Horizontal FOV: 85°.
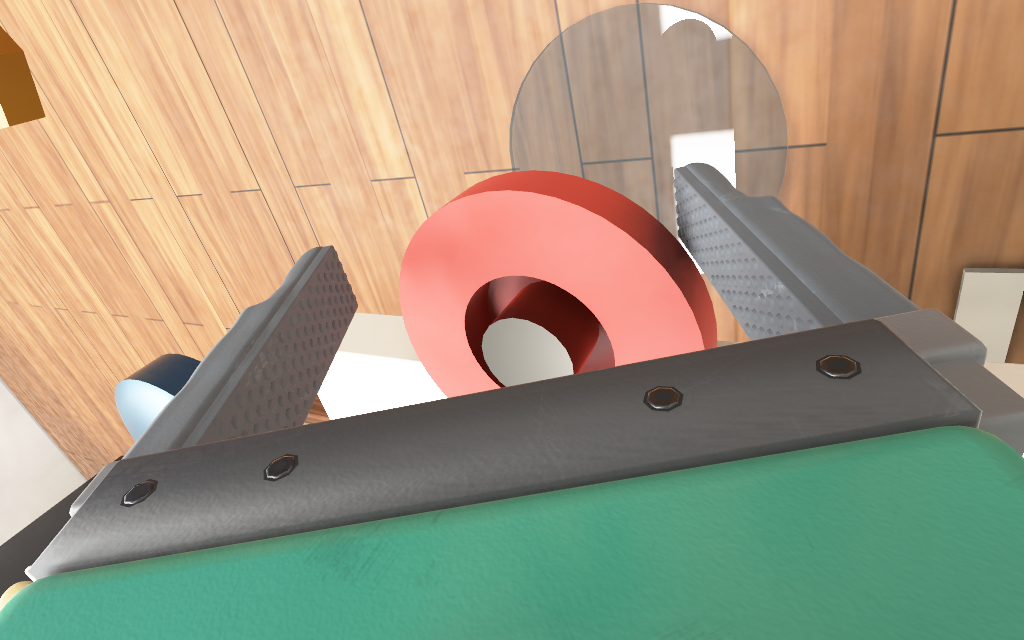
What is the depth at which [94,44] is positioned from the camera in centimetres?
145.9

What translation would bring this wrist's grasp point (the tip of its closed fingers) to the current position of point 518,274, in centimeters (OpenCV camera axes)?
(0.4, 1.1, 0.5)

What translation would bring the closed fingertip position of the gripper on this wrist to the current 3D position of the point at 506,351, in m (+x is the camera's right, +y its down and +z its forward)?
(0.000, 0.037, 0.016)

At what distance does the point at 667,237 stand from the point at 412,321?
0.107 metres

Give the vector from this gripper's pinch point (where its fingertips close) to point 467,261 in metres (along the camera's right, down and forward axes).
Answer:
(-0.014, 0.005, 0.012)

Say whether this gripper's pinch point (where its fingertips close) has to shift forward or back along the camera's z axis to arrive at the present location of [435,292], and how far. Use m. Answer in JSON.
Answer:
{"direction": "forward", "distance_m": 0.028}

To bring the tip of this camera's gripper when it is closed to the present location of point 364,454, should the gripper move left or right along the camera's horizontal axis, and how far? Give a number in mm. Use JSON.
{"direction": "left", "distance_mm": 17}

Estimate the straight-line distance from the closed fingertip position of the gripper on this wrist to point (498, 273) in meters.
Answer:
0.013

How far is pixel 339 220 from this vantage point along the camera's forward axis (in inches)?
55.06

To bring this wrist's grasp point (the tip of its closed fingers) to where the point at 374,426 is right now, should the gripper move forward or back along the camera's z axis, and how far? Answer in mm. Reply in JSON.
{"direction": "back", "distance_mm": 107}

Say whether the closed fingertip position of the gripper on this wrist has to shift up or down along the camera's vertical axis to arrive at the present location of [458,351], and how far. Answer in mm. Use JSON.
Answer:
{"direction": "down", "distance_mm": 39}

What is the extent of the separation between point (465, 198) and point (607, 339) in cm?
7.5

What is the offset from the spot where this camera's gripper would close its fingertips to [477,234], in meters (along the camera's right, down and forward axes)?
(-0.010, -0.003, 0.003)

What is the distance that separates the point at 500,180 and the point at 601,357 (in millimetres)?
78

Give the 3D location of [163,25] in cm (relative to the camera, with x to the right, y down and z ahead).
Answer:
(-81.7, -69.1, 131.0)

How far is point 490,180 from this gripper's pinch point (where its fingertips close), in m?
0.022

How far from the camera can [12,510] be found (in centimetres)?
390.5

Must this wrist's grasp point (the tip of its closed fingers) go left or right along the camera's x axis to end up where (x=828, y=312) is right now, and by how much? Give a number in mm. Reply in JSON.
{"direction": "right", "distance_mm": 55}

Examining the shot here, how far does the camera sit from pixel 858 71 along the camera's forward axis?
30.11 inches

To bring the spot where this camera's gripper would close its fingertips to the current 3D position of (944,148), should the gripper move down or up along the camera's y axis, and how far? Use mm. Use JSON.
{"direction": "up", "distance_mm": 210}
